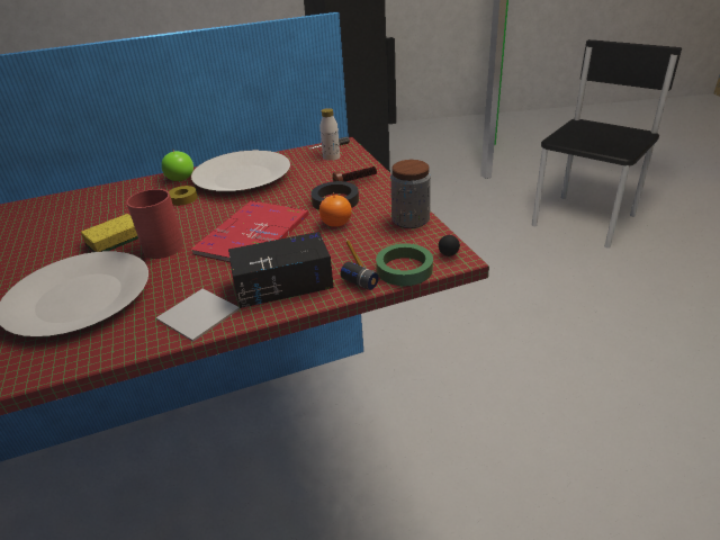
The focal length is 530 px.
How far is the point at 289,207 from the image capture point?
1175 mm

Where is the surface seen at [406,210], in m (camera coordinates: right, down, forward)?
(0.093, -0.118, 1.065)

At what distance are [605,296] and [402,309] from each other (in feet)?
2.896

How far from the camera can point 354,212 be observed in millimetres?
1166

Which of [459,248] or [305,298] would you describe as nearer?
[305,298]

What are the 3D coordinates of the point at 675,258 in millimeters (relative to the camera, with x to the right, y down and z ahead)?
(1486, -56, 2519)

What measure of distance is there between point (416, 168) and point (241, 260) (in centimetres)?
38.6

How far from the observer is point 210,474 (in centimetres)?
169.6

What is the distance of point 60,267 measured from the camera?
1.019 meters

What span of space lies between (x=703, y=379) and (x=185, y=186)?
184.6 centimetres

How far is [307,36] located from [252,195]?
489 mm

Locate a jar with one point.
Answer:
(411, 194)

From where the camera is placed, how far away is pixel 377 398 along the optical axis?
191.3cm

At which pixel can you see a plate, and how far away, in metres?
(241, 170), 1.381 metres

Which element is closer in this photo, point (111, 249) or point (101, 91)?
point (111, 249)

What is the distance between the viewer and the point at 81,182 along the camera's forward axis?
141.9cm

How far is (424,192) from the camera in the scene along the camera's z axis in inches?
41.38

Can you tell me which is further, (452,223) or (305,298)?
(452,223)

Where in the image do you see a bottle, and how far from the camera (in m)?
[329, 135], 1.372 m

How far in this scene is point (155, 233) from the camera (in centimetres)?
102.4
